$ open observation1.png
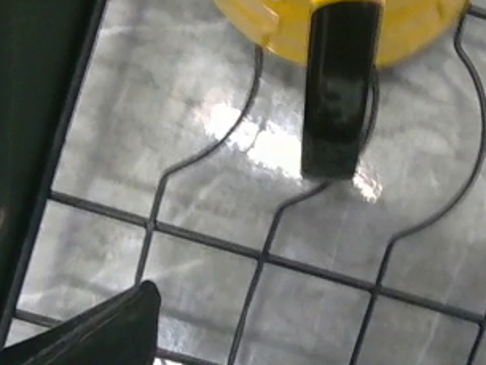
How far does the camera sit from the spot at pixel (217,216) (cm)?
21.5 centimeters
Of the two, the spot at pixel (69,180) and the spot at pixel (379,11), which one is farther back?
The spot at pixel (69,180)
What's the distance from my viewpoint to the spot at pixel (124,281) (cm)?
21.7 centimeters
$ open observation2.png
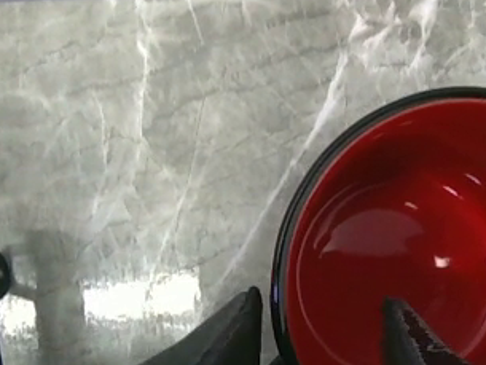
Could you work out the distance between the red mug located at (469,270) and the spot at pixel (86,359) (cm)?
13.0 centimeters
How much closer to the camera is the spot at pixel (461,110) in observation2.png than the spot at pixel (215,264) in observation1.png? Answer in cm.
7.5 centimeters
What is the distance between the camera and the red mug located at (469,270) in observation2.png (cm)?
19.2 centimeters
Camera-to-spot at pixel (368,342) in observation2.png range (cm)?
19.6 centimeters
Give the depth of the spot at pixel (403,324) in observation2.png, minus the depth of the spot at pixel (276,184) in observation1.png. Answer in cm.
-9.7 centimeters
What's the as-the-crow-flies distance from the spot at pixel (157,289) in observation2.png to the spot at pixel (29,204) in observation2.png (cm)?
5.0 centimeters
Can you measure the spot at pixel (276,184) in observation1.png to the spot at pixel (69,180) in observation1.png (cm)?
6.9 centimeters
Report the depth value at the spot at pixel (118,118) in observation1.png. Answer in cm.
22.0 centimeters
